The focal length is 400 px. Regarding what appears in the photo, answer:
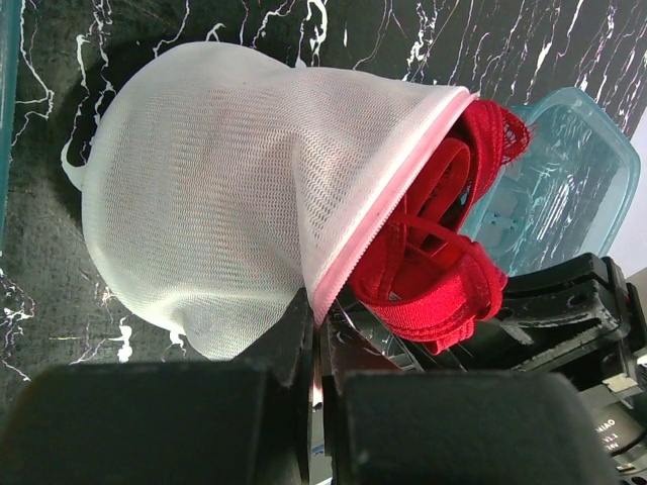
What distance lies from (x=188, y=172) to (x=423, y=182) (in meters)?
0.085

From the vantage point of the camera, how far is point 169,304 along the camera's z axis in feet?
0.528

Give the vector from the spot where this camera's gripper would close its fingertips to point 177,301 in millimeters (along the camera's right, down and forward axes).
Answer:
(-58, 3, 9)

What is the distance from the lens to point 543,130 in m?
0.463

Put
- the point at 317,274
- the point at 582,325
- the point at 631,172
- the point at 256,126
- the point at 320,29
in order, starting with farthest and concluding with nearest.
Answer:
the point at 631,172
the point at 320,29
the point at 582,325
the point at 256,126
the point at 317,274

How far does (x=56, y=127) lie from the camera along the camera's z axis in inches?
7.30

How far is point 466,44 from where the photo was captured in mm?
331

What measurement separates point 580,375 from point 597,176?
0.578 metres

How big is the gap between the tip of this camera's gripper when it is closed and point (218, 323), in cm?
4.1

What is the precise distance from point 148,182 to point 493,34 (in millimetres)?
335

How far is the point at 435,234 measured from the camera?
0.436 ft

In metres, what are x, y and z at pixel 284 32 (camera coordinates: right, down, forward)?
(-0.024, -0.128, 0.234)

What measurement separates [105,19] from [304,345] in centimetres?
18.4

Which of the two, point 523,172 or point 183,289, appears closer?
point 183,289

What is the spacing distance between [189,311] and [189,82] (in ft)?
0.304

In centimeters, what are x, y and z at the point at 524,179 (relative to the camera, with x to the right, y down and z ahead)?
(24.4, -8.2, 48.0)

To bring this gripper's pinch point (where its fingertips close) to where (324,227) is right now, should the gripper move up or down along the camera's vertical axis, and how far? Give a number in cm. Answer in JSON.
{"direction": "up", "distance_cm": 2.5}

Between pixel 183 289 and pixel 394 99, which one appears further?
pixel 183 289

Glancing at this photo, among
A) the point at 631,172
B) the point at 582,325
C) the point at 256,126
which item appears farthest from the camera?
the point at 631,172

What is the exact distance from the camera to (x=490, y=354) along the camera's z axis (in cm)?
21.0

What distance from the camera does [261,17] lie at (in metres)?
0.223

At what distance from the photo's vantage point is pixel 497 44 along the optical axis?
0.355 m

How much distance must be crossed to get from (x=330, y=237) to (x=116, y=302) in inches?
7.06

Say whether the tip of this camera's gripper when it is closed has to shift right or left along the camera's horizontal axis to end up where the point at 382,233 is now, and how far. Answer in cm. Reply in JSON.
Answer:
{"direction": "right", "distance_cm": 2.2}

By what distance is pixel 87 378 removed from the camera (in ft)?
0.108

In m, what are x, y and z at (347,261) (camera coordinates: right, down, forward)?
(0.006, 0.004, 0.113)

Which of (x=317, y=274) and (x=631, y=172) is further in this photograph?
(x=631, y=172)
